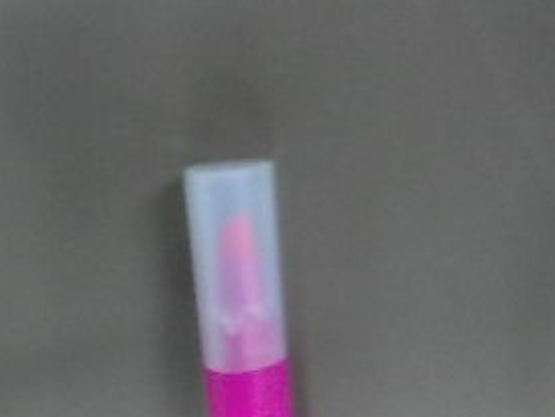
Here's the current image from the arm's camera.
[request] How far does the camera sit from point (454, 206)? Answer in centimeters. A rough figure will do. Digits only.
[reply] 17
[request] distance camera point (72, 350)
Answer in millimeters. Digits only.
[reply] 183
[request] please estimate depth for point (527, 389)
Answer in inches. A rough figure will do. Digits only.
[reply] 7
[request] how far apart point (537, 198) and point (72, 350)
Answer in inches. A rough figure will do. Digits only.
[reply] 4
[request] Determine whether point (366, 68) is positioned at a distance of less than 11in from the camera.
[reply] Yep.
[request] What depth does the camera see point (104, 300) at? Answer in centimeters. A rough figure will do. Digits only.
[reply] 18
